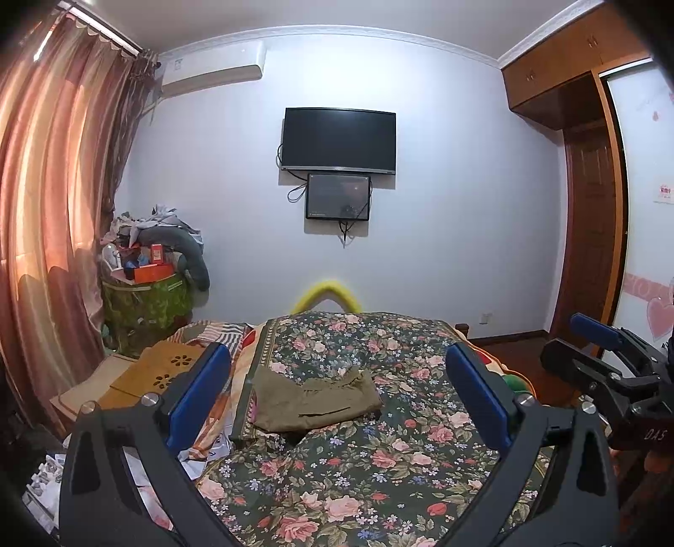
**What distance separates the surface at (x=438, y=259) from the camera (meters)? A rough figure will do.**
1.74m

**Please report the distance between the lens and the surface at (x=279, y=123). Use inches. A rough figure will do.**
59in

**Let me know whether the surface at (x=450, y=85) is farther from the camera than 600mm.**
yes

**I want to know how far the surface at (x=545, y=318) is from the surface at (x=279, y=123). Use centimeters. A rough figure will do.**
288cm

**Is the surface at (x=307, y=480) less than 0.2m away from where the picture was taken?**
no

